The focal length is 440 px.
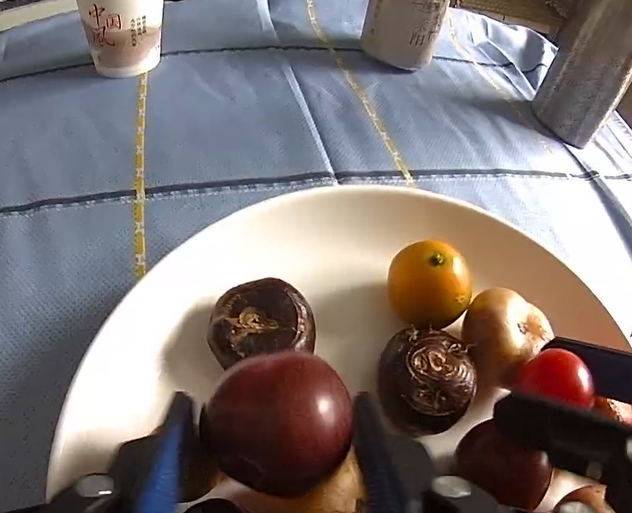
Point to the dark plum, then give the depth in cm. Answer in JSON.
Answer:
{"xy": [278, 421], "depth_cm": 9.5}

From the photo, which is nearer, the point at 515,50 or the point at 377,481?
the point at 377,481

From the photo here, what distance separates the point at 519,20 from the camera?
1.204m

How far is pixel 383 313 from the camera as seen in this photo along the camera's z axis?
190mm

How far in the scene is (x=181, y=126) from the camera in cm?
26.1

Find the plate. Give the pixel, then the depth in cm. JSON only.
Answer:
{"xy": [335, 225], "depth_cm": 19.3}

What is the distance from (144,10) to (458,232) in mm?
253

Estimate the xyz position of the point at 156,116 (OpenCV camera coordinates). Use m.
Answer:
(-0.103, -0.095, 0.265)

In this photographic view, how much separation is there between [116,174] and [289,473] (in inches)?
7.77

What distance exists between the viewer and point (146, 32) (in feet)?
0.893

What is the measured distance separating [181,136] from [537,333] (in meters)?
0.224

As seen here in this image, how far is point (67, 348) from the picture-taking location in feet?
0.532

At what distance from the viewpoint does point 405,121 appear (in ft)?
0.992

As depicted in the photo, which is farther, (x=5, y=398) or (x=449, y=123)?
(x=449, y=123)

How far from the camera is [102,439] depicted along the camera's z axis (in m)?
0.119

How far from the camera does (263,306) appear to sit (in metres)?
0.155

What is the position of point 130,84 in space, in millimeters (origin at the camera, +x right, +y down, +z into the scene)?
(-133, -131, 285)

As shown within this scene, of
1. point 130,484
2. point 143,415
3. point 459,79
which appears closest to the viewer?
point 130,484

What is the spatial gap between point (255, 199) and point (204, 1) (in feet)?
0.883
